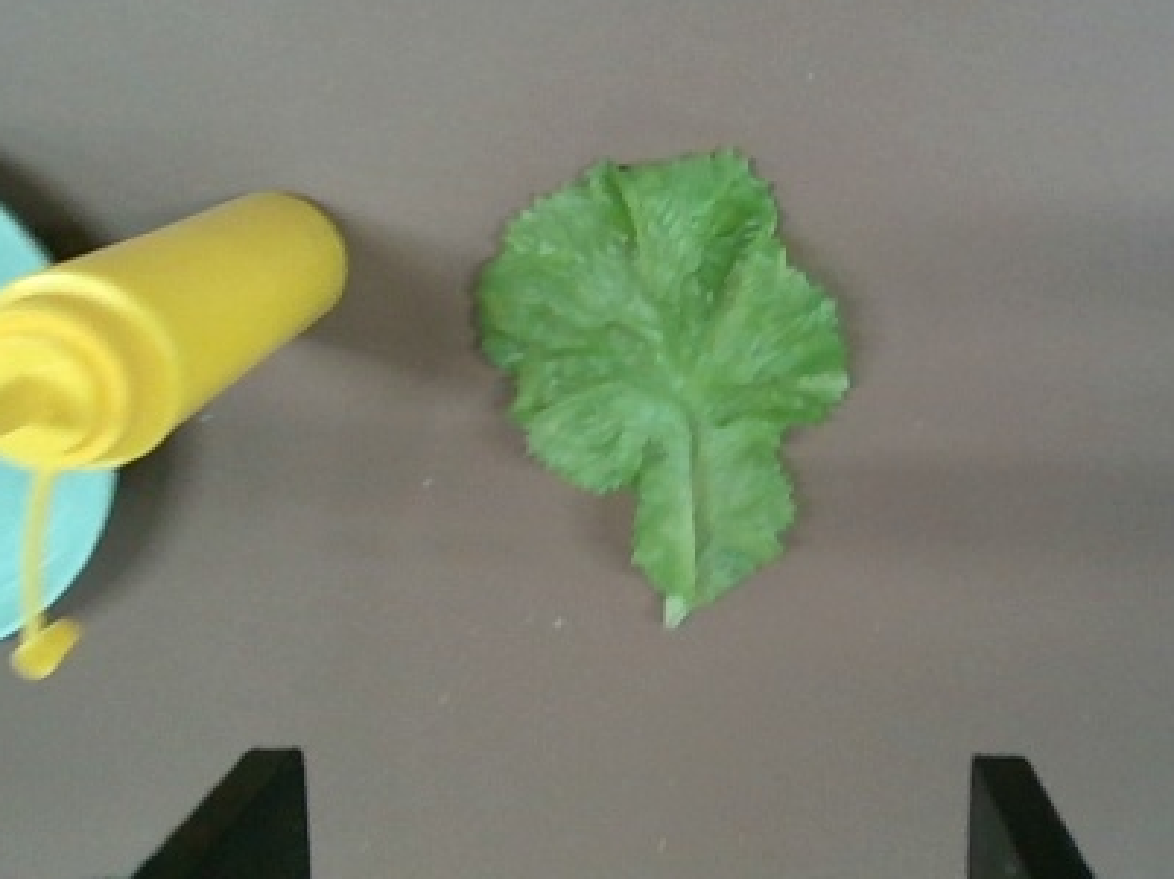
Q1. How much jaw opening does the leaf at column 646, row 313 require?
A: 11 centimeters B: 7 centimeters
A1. A

